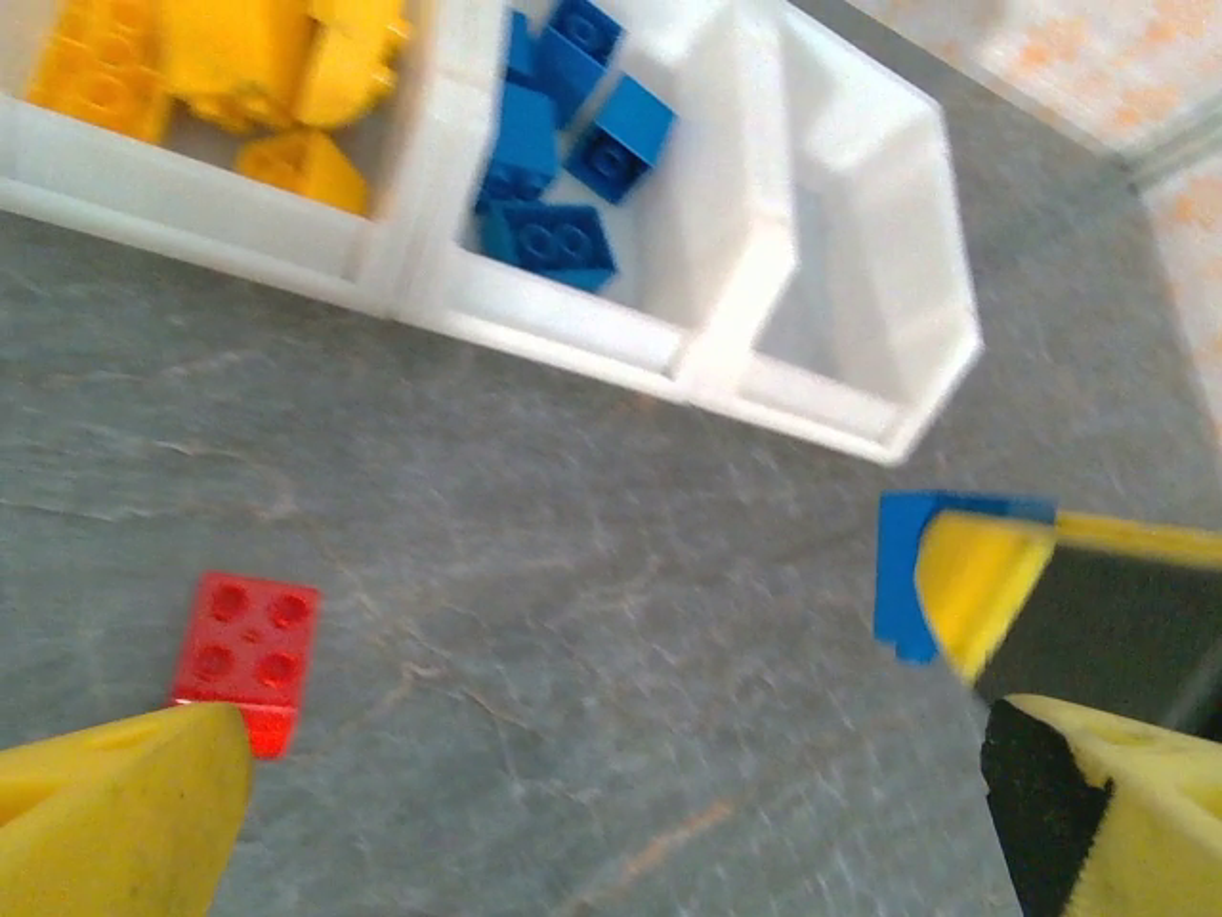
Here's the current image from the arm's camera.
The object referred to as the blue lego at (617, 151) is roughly forty-eight millimetres long.
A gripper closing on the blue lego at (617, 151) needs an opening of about thirty-two millimetres.
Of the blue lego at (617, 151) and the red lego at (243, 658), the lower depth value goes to the red lego.
